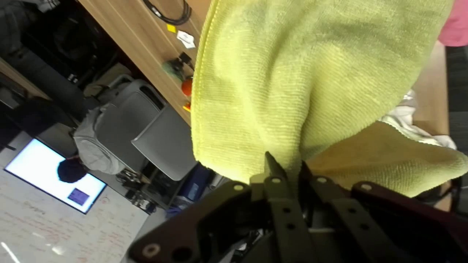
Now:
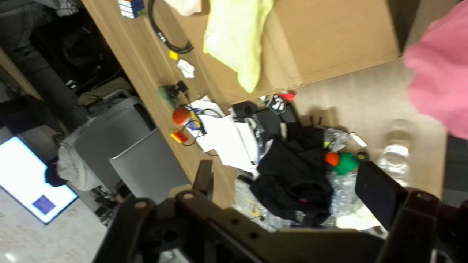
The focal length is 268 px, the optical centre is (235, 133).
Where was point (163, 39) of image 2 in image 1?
[158, 14]
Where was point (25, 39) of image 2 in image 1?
[15, 42]
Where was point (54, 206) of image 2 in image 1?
[87, 196]
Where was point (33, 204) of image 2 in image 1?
[68, 197]
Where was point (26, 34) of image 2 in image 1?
[16, 37]
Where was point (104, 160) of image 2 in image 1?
[125, 143]
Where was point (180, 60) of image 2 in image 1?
[179, 32]
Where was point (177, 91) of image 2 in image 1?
[181, 63]
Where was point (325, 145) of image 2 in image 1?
hidden
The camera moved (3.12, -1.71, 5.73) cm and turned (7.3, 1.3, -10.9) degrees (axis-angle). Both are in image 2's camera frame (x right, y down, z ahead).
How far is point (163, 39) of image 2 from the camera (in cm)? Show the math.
Same point in image 1: (158, 14)
Lens distortion: small
Without the rotation = (158, 14) rotated by (-7.3, -1.3, 10.9) degrees = (175, 40)
Disparity in x = 175 − 163 = 12 px
Pixels from centre = 175 − 235 = -60 px
Depth = (focal length × move right − pixels from centre × move ahead) / disparity = (268 × 3.12 − (-60) × 5.73) / 12 = (836.16 − (-343.8)) / 12 = 1179.96 / 12 = 98.3 cm
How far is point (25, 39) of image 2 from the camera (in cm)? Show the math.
Same point in image 1: (15, 42)
Lens distortion: small
Without the rotation = (15, 42) rotated by (-7.3, -1.3, 10.9) degrees = (32, 38)
Disparity in x = 32 − 25 = 7 px, too small to triangulate
Depth by eye ≈ 262.5 cm
